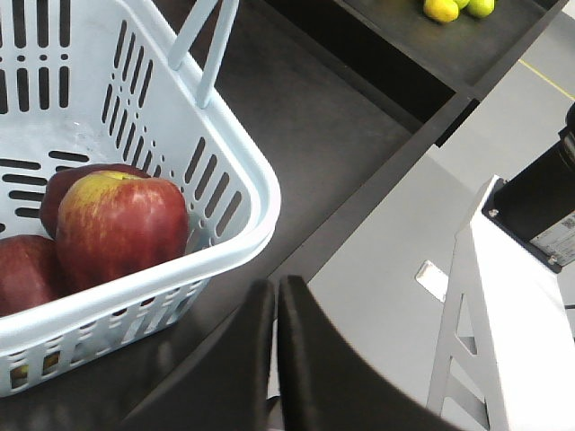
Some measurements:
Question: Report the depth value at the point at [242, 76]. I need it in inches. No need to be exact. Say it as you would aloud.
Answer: Twenty-five inches.

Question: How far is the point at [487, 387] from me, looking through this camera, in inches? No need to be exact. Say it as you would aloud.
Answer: Fourteen inches.

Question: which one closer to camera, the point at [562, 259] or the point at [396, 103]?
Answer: The point at [562, 259].

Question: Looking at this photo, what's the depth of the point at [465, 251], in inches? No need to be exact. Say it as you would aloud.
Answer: Eighteen inches.

